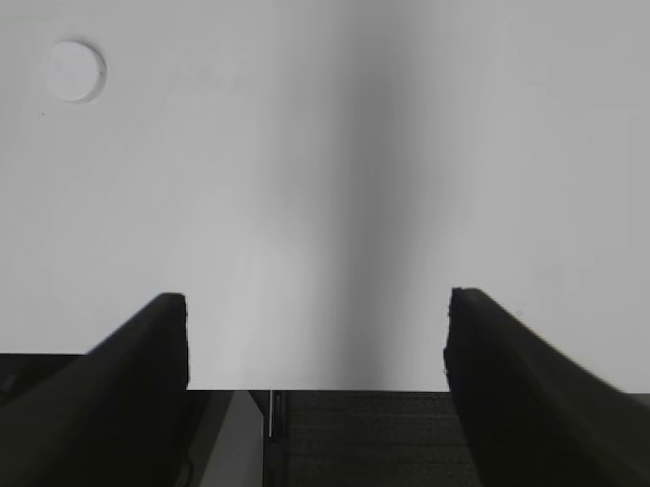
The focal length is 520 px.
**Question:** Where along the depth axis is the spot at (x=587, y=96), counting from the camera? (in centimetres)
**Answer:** It's 34.3 centimetres away.

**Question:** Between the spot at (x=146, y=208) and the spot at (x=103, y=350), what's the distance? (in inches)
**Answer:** About 10.8 inches, straight-line.

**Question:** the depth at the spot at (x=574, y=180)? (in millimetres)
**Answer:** I'd say 350 millimetres.

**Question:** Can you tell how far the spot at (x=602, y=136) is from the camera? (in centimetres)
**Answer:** Maybe 34.7 centimetres.

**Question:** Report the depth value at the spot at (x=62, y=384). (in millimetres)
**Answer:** It's about 82 millimetres away.

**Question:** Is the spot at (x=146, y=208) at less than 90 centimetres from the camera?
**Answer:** yep

